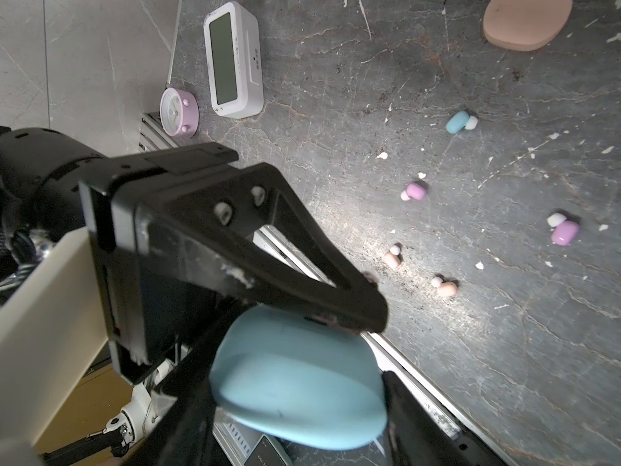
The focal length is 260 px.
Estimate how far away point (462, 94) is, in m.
0.271
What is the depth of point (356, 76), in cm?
33.0
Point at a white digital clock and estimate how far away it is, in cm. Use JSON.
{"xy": [232, 26], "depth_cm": 37.2}
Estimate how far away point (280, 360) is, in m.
0.080
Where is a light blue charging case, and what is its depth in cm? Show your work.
Location: (296, 382)
Opposite edges: (217, 352), (385, 408)
Size in the image = sqrt((385 - 217)**2 + (408 - 352)**2) = 177 px
True size ~ 5.5 cm
Distance from the camera = focal length * true size / size in the image = 260 * 5.5 / 177 = 8.1 cm
